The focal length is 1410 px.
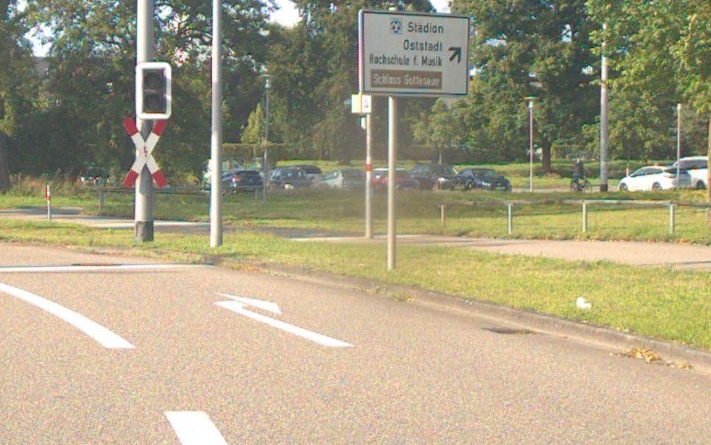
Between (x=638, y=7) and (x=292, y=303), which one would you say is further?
(x=638, y=7)

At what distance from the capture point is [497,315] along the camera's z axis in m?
14.8

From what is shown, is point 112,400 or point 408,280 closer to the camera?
point 112,400

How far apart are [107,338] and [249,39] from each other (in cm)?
4206

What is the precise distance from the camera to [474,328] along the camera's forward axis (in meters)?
13.7

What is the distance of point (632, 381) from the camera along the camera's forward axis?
34.2 feet

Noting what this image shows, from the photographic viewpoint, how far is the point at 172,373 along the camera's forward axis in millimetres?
10045

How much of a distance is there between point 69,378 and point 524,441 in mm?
3381

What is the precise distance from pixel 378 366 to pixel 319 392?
142 centimetres

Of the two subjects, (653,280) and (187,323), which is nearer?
(187,323)

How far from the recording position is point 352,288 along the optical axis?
18.1 meters

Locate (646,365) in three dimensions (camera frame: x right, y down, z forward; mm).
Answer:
(2263, 1059, 11375)

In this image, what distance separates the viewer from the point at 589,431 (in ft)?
27.0

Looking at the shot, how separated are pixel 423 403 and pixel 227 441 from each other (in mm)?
1856

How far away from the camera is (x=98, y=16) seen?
51715mm

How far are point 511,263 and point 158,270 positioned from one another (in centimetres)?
516

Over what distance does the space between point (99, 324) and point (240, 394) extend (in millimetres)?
4135

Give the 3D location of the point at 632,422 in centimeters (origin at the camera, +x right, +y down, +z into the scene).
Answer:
(164, 113, 866)

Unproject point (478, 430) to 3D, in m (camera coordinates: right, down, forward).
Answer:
(0.70, 1.13, 8.25)

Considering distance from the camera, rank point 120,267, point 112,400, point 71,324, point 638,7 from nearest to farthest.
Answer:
point 112,400 < point 71,324 < point 120,267 < point 638,7

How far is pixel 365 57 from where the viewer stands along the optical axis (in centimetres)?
1899

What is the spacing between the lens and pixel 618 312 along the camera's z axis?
44.8 feet

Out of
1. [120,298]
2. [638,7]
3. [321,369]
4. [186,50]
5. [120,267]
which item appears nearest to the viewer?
[321,369]
